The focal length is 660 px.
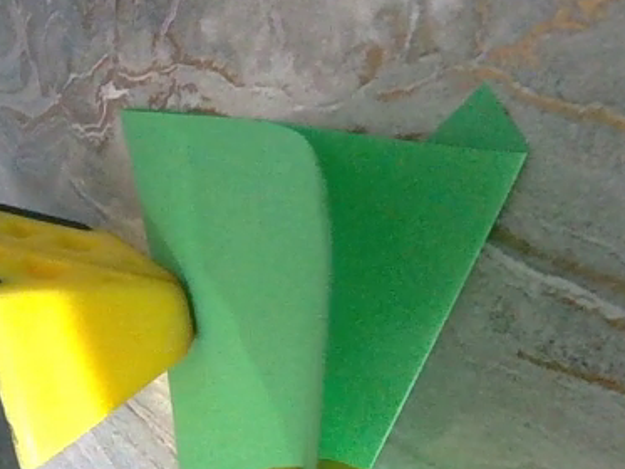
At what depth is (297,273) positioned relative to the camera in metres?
0.10

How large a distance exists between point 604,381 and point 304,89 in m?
0.05

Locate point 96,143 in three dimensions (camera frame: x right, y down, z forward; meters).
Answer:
(-0.049, -0.021, 0.148)

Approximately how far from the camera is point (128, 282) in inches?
4.87

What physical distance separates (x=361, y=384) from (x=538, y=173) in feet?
0.14

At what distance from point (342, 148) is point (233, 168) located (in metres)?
0.03

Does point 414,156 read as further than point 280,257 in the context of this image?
No

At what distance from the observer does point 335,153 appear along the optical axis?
0.298ft

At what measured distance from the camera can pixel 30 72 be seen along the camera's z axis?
16.4 centimetres

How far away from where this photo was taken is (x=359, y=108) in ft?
0.28

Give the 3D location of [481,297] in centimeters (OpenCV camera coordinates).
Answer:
(2.1, 0.8, 8.1)

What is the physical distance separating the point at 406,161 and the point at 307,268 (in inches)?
1.03

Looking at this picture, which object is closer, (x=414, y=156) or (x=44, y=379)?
(x=414, y=156)

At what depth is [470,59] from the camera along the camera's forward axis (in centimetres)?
7.3

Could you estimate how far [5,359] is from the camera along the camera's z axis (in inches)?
4.34

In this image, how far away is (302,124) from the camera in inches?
3.78

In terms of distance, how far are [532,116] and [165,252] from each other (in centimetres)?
8.6

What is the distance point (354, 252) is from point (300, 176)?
0.01 meters

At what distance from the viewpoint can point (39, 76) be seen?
16.1 centimetres

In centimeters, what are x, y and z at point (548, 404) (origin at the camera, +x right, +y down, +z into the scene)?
(2.8, 2.0, 7.8)

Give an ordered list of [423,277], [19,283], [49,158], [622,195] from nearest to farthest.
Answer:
[622,195]
[423,277]
[19,283]
[49,158]

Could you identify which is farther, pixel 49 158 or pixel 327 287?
pixel 49 158

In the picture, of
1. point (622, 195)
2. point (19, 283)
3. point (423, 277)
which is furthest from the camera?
point (19, 283)
